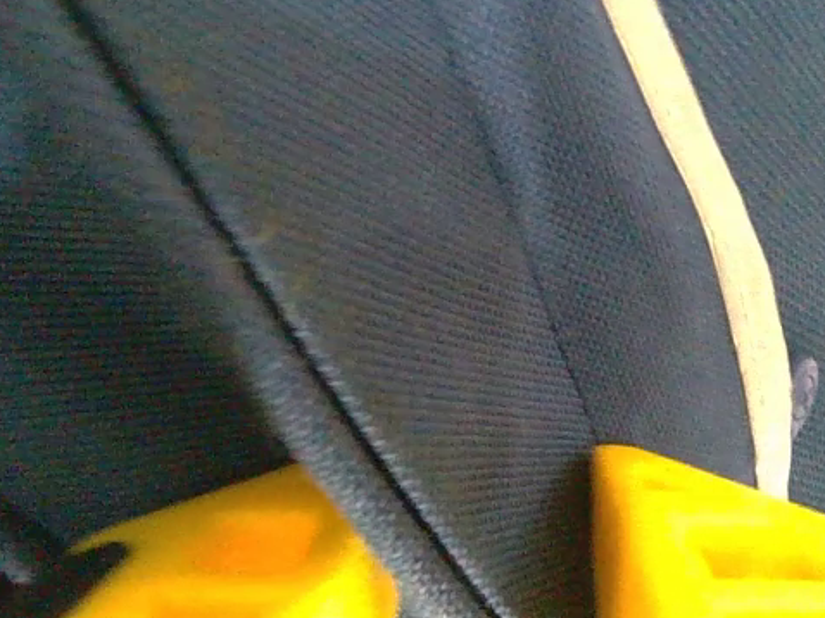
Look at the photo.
the dark fabric @ (808, 102) vertical misalignment, end effector frame ... Up 44 mm
lateral correction for the dark fabric @ (808, 102) ... Right
the dark fabric @ (808, 102) z-depth ... 105 mm
